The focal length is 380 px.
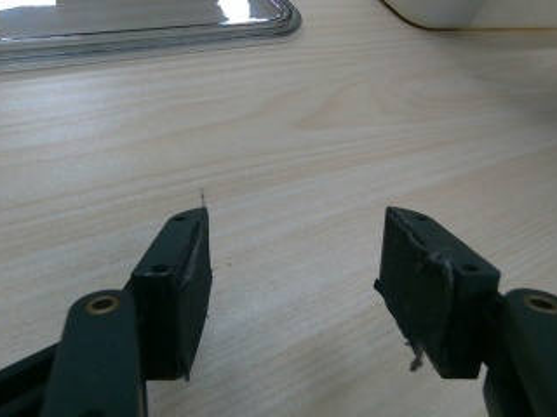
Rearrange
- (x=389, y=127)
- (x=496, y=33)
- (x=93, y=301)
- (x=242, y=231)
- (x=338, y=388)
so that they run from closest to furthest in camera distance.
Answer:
(x=93, y=301) → (x=338, y=388) → (x=242, y=231) → (x=389, y=127) → (x=496, y=33)

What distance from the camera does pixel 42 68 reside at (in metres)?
0.168

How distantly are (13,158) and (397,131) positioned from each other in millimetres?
178

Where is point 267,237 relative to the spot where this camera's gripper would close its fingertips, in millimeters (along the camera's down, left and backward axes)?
(3, 10, -29)

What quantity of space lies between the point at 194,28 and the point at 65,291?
0.166 m

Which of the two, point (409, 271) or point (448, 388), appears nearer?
point (409, 271)

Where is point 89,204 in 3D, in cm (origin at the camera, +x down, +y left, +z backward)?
(-0.2, 6.8, -13.3)

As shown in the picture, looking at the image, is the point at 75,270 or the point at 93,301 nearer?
the point at 93,301

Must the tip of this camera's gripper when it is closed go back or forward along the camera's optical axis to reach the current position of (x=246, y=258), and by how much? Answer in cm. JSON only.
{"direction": "forward", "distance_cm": 2.1}

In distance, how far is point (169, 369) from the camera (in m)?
0.073

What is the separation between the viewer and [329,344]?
12.3 centimetres

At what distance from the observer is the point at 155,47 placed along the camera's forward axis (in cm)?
19.9

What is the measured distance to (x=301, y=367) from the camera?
0.381 ft

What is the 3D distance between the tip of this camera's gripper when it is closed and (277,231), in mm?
32

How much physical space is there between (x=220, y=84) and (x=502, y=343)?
0.555 ft

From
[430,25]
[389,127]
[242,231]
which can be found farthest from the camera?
[430,25]

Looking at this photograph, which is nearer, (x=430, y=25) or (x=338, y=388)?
(x=338, y=388)

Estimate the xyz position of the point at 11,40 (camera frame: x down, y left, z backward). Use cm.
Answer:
(-7.8, 12.4, -16.9)

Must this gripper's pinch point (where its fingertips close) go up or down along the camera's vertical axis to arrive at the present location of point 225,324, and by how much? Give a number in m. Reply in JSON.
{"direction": "down", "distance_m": 0.029}

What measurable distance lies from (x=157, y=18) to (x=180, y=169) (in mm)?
118

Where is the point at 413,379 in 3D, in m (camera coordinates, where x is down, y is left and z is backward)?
(0.055, -0.043, -0.122)

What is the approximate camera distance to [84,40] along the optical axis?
184mm

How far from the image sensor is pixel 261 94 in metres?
0.196

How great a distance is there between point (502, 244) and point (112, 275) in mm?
162

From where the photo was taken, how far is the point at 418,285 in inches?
3.15

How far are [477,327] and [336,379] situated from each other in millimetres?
59

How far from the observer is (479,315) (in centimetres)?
7.0
